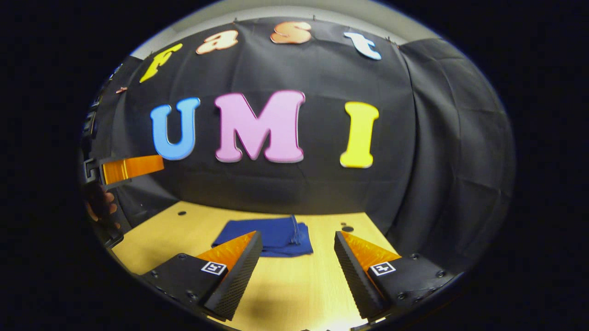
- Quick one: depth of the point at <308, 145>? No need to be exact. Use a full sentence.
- The camera sees the point at <308, 145> at a depth of 55cm.
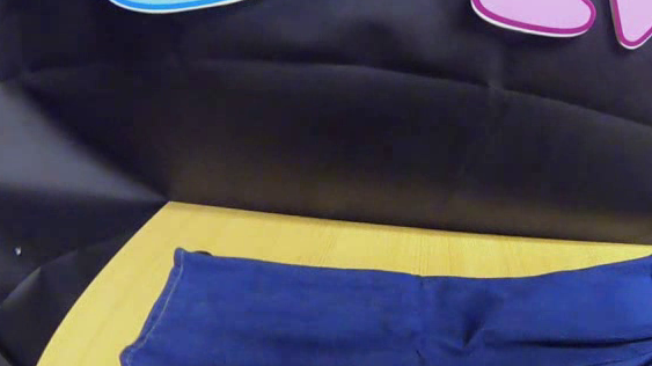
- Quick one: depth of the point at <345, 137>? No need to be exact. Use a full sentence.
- The camera sees the point at <345, 137> at a depth of 39cm.
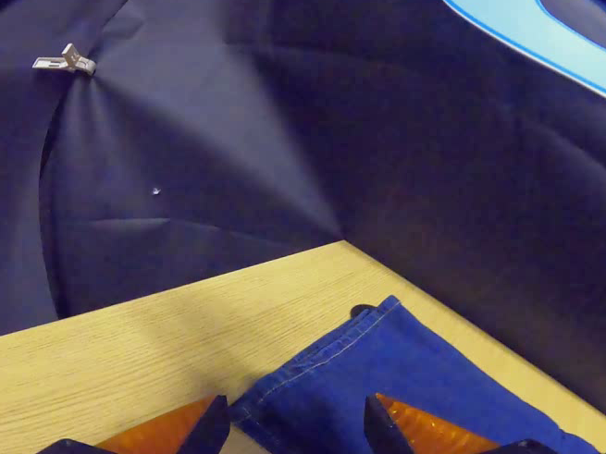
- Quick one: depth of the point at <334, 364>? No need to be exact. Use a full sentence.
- The camera sees the point at <334, 364> at a depth of 20cm.
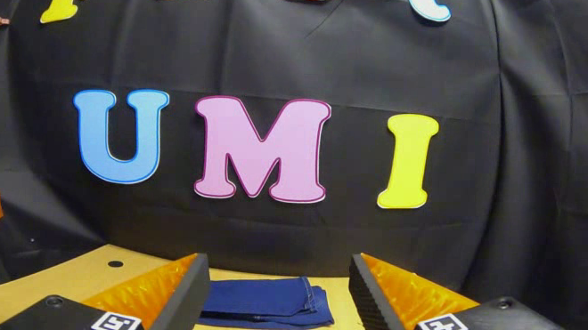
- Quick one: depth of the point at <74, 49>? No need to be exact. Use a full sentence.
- The camera sees the point at <74, 49> at a depth of 63cm.
